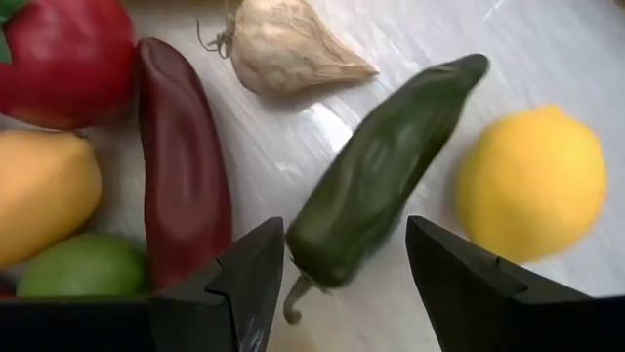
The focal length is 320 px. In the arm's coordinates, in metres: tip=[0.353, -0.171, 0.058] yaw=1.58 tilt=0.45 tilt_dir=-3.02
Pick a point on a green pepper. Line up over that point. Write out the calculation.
Green pepper: at (342, 228)
Going straight down, the gripper lands at: (344, 227)
Offset right in the image ≈ -0.001 m
Offset up in the image ≈ 0.000 m
Image right, in the arm's axes = (cos(yaw), sin(yaw)) = (cos(1.58), sin(1.58)) = (-0.009, 1.000)
Image up, in the arm's axes = (-sin(yaw), cos(yaw)) = (-1.000, -0.009)
Move = offset right × image right + offset up × image up = -0.001 × (-0.009, 1.000) + 0.000 × (-1.000, -0.009) = (0.000, -0.001) m
Goal = tip + move = (0.353, -0.171) + (0.000, -0.001) = (0.353, -0.172) m
Distance to move = √(0.000² + (-0.001)²) = 0.001 m
Lined up before moving (within 0.02 m)? 0.001 < 0.02, so yes
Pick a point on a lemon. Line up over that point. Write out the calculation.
Lemon: at (532, 185)
Going straight down, the gripper lands at: (344, 227)
Offset right in the image ≈ 0.073 m
Offset up in the image ≈ 0.016 m
Image right, in the arm's axes = (cos(yaw), sin(yaw)) = (cos(1.58), sin(1.58)) = (-0.009, 1.000)
Image up, in the arm's axes = (-sin(yaw), cos(yaw)) = (-1.000, -0.009)
Move = offset right × image right + offset up × image up = 0.073 × (-0.009, 1.000) + 0.016 × (-1.000, -0.009) = (-0.017, 0.073) m
Goal = tip + move = (0.353, -0.171) + (-0.017, 0.073) = (0.336, -0.098) m
Distance to move = √((-0.017)² + 0.073²) = 0.075 m
Lined up before moving (within 0.02 m)? 0.075 ≥ 0.02, so no
